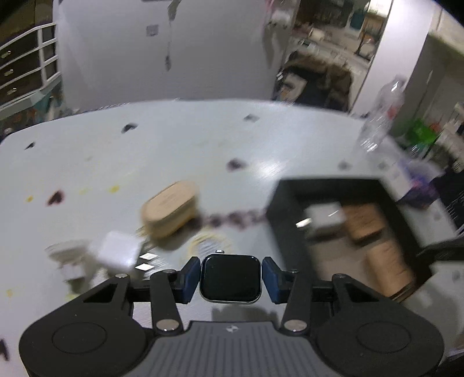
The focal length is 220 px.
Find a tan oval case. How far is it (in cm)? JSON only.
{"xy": [170, 211], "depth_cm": 21.9}
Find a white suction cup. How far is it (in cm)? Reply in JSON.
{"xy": [62, 255], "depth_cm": 16.4}
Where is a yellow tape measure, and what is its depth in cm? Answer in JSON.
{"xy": [210, 243], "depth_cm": 22.9}
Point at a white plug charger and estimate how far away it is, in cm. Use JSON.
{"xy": [117, 253], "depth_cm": 19.3}
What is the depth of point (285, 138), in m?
0.414
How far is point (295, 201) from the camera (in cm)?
26.9
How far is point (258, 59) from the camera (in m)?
0.902
